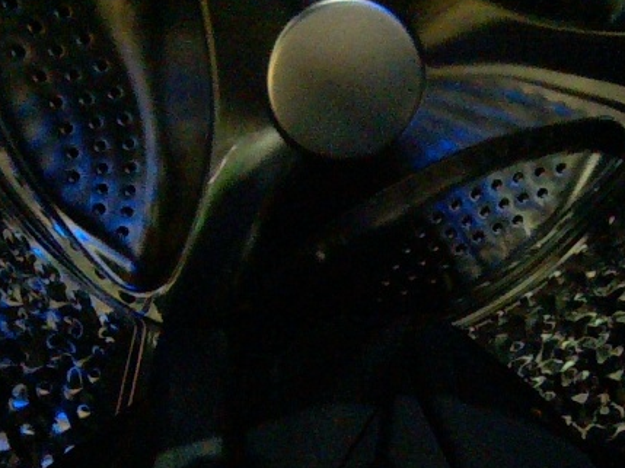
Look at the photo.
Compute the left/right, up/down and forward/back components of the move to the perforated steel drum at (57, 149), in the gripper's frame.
In the gripper's frame, the offset from the fingertips to the perforated steel drum at (57, 149) is 7.5 inches left, 1.1 inches down and 12.1 inches forward.

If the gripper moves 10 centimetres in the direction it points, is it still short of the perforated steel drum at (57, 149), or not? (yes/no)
yes

